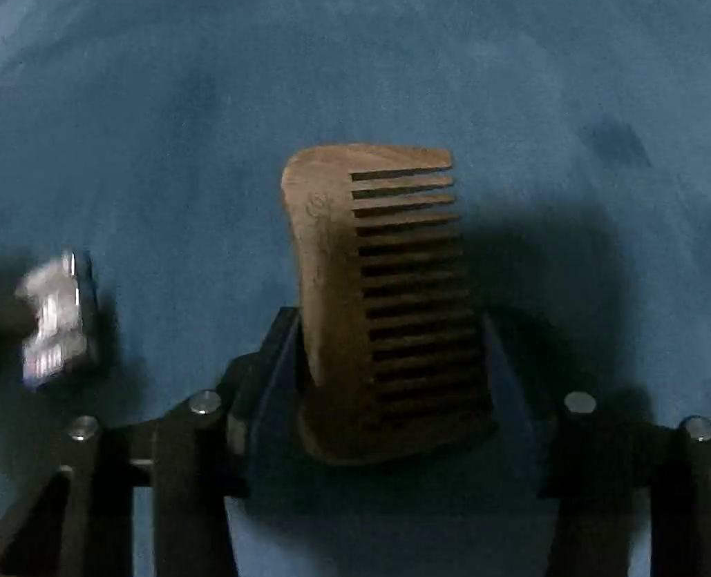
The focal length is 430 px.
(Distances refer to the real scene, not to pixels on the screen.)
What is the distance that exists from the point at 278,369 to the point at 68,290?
118 mm

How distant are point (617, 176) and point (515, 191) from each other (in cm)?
3.5

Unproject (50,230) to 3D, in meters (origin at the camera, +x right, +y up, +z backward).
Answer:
(-0.146, 0.021, -0.164)

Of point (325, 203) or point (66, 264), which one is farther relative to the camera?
point (66, 264)

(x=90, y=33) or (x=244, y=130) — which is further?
(x=90, y=33)

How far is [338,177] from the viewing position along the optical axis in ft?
0.376

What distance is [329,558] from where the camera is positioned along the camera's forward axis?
0.120 m

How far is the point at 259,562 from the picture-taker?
0.408ft

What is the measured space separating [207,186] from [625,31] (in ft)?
0.568

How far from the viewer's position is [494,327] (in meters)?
0.105

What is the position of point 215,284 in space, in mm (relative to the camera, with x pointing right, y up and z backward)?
(-48, 1, -141)

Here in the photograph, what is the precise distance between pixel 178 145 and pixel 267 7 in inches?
2.86

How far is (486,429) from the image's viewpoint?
0.113 meters

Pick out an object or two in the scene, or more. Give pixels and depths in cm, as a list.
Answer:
- wooden comb (386, 299): 11.2 cm

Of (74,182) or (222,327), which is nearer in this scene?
(222,327)

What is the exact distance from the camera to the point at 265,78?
0.147 m

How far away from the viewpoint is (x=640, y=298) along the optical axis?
10.7cm

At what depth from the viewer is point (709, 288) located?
0.101 m
